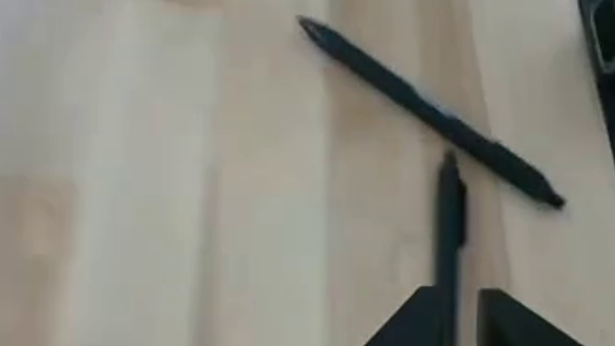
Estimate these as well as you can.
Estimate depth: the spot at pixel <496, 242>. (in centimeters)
about 25.0 centimeters
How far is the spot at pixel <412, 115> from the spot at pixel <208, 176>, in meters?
about 0.094 meters
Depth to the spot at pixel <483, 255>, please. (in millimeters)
about 246 millimeters
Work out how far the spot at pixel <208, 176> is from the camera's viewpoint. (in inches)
about 9.6 inches
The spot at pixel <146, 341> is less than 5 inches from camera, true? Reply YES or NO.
NO
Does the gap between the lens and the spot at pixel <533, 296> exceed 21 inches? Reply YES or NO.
NO
